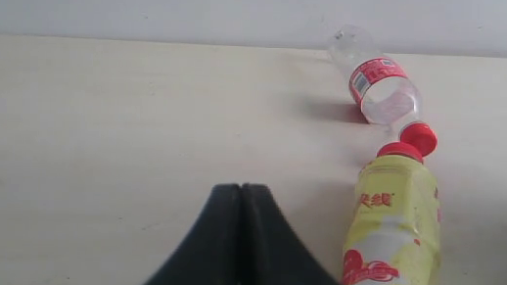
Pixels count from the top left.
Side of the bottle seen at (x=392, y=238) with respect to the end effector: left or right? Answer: Right.
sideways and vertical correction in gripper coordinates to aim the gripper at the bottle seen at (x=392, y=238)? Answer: 9.6 cm right, then 12.5 cm down.
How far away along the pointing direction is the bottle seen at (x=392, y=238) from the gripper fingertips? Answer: 15.8 cm.
